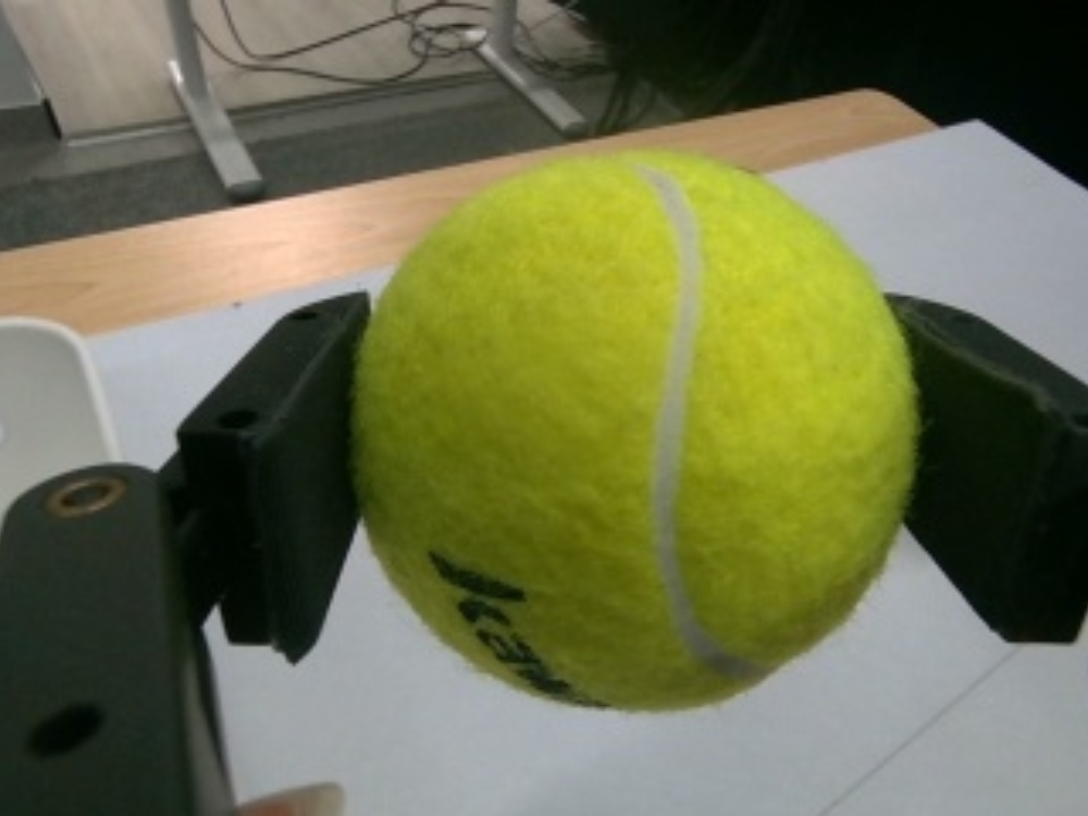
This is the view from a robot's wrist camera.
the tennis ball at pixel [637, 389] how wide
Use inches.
Close to 2.1 in.
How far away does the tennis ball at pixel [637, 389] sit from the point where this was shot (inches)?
Looks like 2.3 in.
